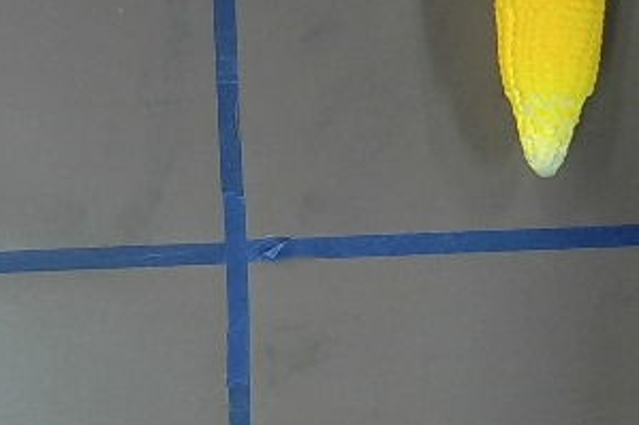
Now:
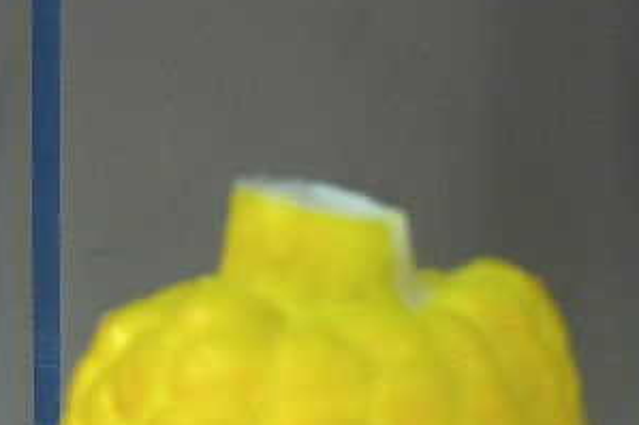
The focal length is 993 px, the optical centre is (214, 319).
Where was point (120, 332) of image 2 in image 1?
moved
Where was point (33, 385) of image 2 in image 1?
[215, 98]
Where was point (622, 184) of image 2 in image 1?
out of view
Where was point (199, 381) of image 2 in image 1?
out of view
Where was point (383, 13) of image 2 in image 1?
out of view
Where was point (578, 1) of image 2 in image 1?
out of view
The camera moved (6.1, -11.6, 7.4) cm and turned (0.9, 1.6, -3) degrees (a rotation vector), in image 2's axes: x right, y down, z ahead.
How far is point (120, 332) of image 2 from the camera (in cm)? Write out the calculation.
Match in image 1: it moved, so can't triangulate
Estimated depth ≈ 11.4 cm
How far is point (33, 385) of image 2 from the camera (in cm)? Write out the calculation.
Match in image 1: (215, 98)
Lens distortion: small
With the camera's turn undone = (215, 98) rotated by (-0.9, -1.6, 3) degrees = (198, 114)
Shift in y = 114 - 385 = -271 px
Pixels from centre = 114 - 319 = -205 px
Depth = (focal length * move down - pixels from centre * move ahead) / shift = (993 * (-11.6) - (-205) * 7.4) / (-271) = (-11518.8 - (-1517)) / (-271) = -10001.8 / (-271) = 36.9 cm
